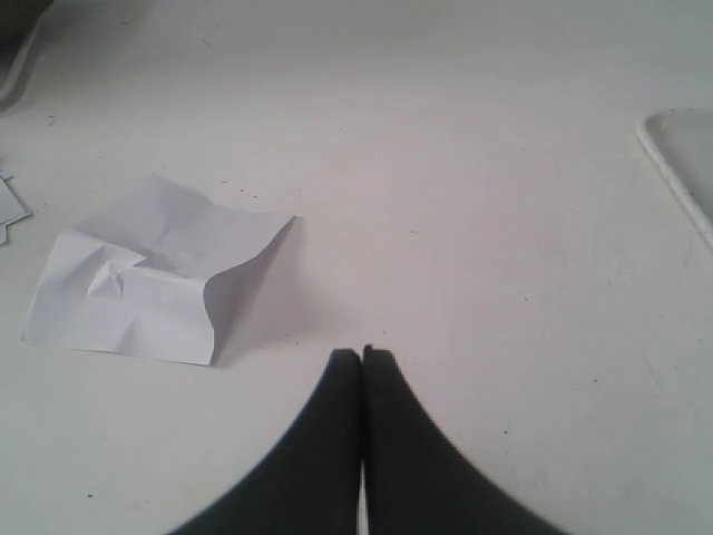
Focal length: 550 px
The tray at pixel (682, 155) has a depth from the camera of 16 in.
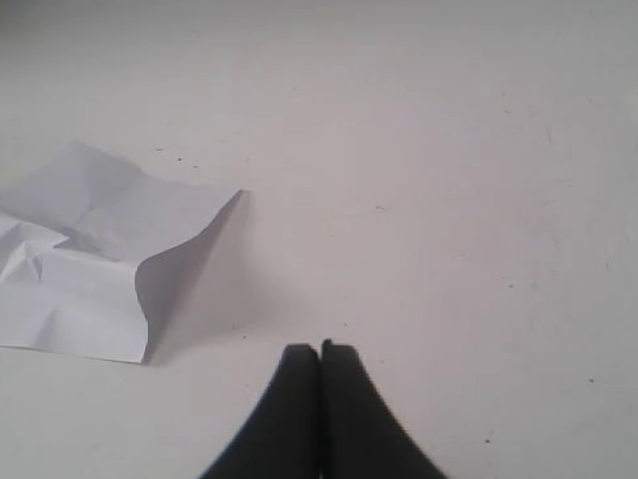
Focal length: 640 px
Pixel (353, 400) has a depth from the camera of 4 in.
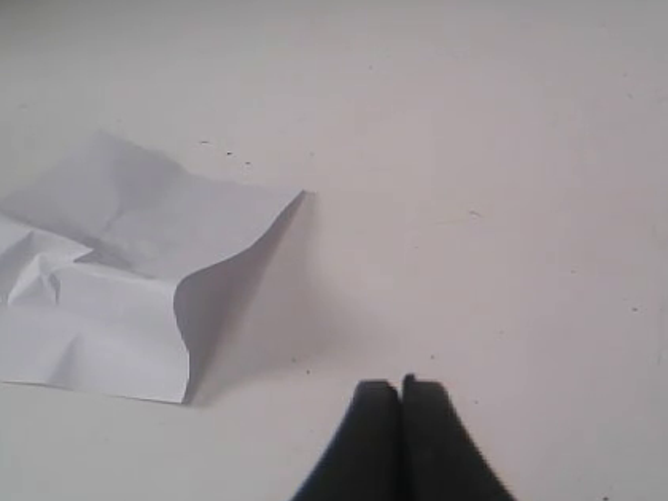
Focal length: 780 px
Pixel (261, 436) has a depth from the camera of 11 in.
